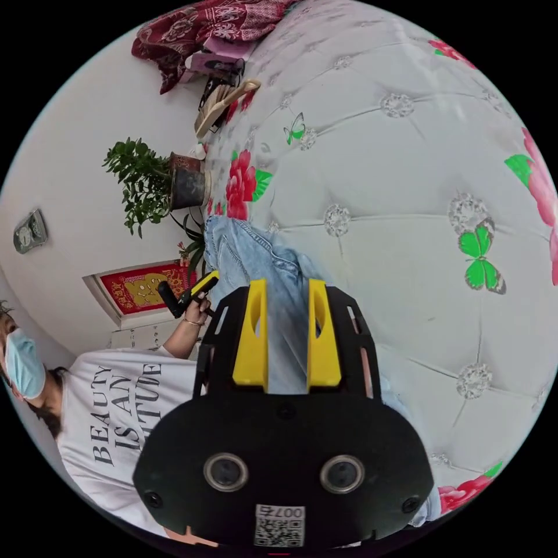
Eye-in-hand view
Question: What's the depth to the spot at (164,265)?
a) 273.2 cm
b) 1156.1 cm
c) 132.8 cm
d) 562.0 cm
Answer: c

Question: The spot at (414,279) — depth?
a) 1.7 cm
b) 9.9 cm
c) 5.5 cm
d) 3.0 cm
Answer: b

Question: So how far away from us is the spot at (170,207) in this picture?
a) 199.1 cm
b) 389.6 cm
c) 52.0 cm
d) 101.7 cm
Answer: c

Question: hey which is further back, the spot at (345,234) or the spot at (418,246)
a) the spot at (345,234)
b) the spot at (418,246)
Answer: a

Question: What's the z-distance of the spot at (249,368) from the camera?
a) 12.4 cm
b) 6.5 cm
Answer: b

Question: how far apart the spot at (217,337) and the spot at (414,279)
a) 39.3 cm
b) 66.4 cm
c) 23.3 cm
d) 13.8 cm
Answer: d

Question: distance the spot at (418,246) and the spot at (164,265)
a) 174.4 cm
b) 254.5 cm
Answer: a

